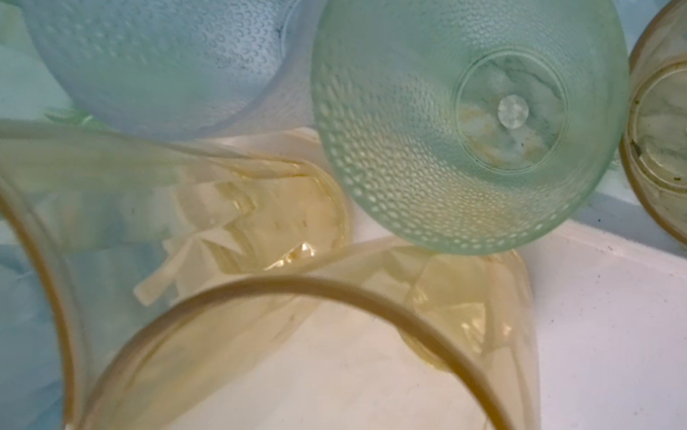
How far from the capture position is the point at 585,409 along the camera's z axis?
0.209 metres

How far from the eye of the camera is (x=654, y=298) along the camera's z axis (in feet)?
0.631

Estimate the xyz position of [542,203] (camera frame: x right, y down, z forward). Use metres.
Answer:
(0.049, -0.003, 0.118)

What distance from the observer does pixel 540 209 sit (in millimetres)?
119

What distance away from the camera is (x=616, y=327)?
7.89 inches

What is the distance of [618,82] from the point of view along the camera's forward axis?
0.352 feet

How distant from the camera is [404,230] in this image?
0.429 ft

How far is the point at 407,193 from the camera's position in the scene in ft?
0.432

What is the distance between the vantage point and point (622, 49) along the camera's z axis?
10.6cm

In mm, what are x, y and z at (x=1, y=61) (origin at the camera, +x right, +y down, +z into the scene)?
(-147, -67, 297)

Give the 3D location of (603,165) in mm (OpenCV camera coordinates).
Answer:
(61, -11, 110)

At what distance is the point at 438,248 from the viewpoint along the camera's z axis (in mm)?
127
